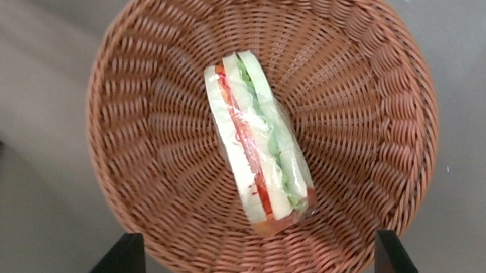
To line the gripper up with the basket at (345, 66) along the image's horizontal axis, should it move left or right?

Right

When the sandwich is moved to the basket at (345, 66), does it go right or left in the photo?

Right

